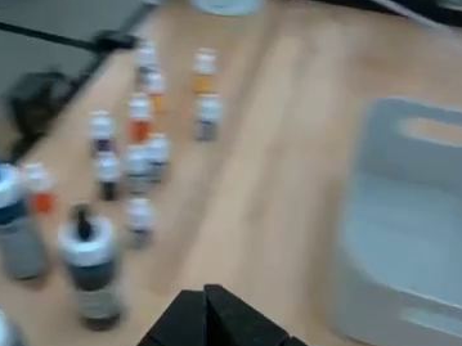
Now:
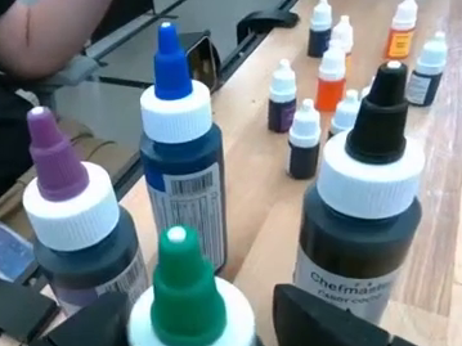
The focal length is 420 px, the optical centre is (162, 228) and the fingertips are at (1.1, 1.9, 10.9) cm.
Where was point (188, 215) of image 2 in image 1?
[8, 245]
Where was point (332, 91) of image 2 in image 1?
[143, 128]
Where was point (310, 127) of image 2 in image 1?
[112, 169]
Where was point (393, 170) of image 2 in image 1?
[91, 245]
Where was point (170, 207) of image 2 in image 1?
out of view
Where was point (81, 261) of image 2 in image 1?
out of view
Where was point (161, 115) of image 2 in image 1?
out of view
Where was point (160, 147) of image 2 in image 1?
out of view
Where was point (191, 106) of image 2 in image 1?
[1, 189]
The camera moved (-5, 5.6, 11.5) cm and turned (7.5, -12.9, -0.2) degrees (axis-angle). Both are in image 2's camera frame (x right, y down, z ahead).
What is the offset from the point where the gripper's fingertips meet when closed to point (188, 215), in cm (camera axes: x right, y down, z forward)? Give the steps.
In image 1: (8, 245)
Lens distortion: small
Without the rotation = (8, 245) rotated by (-7.5, 12.9, 0.2) degrees = (107, 298)
Shift in y = 298 - 215 = 83 px
Pixels from centre = 298 - 228 = 70 px
Depth = (focal length × move down - pixels from centre × move ahead) / shift = (420 × 5.6 - 70 × 11.5) / 83 = (2352 - 805) / 83 = 1547 / 83 = 18.6 cm
Right of the camera = (x - centre x) × depth / focal length = (188 - 162) × 18.6 / 420 = 1.2 cm
Down from the camera = (y - centre y) × depth / focal length = (215 - 228) × 18.6 / 420 = -0.6 cm
From the fingertips = (right, down, depth) - fingertips = (1.2, -0.6, 18.6) - (1.1, 1.9, 10.9) = (0.1, -2.5, 7.7) cm
Between the fingers? no
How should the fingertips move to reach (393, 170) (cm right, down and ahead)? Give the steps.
In image 1: (91, 245)
Lens distortion: small
Without the rotation = (91, 245) rotated by (-7.5, 12.9, 0.2) degrees = (186, 300)
Shift in x = 186 - 393 = -207 px
Pixels from centre = 186 - 162 = 24 px
Depth = (focal length × move right - pixels from centre × move ahead) / shift = (420 × (-5) - 24 × 11.5) / (-207) = (-2100 - 276) / (-207) = -2376 / (-207) = 11.5 cm
Right of the camera = (x - centre x) × depth / focal length = (393 - 162) × 11.5 / 420 = 6.3 cm
Down from the camera = (y - centre y) × depth / focal length = (170 - 228) × 11.5 / 420 = -1.6 cm
From the fingertips = (right, down, depth) - fingertips = (6.3, -1.6, 11.5) - (1.1, 1.9, 10.9) = (5.2, -3.5, 0.6) cm
Between the fingers? no
